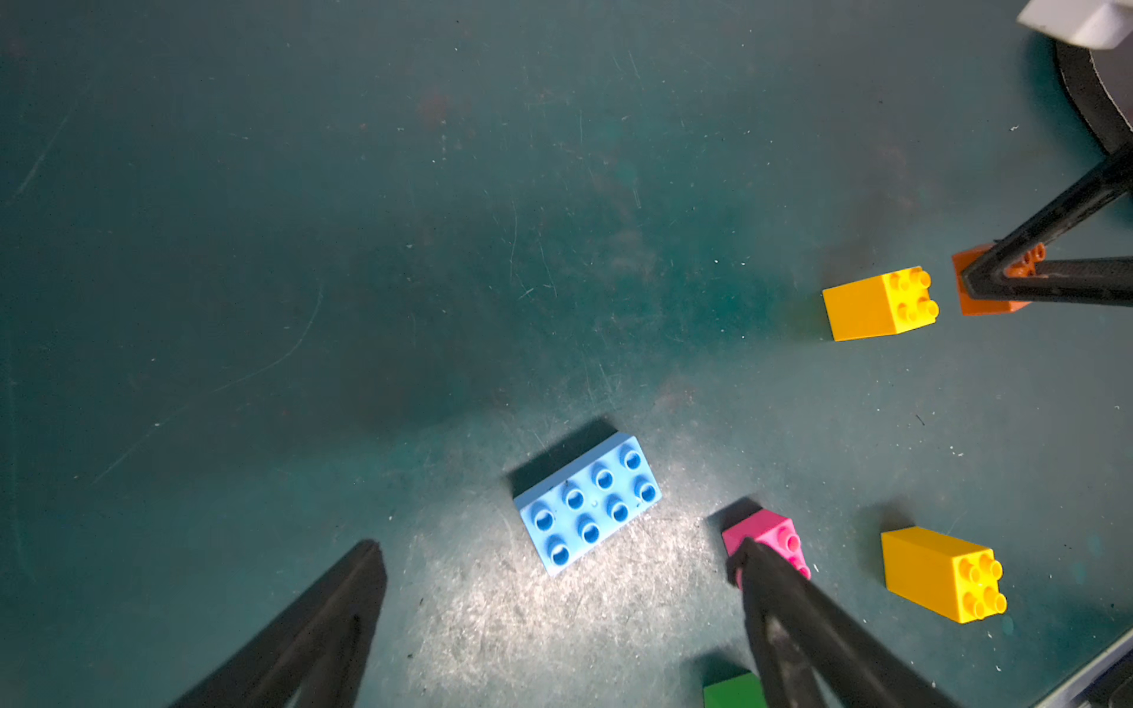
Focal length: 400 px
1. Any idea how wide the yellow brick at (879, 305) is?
Roughly 3.1 centimeters.
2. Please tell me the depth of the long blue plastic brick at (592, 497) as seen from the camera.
Roughly 17.8 centimeters.
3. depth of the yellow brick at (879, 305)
Roughly 21.7 centimeters.
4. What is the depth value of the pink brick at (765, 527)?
Roughly 20.6 centimeters.
